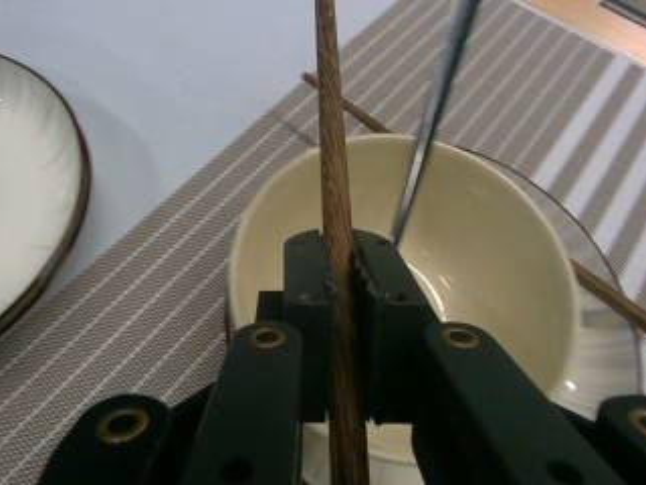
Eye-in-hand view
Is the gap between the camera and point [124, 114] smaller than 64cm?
Yes.
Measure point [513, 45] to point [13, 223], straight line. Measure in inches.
13.5in.
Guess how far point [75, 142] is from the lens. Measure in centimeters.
20.1cm.
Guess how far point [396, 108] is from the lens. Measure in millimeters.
286mm.
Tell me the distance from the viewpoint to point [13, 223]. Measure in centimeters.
20.7cm.
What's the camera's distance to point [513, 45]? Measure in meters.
0.326m.
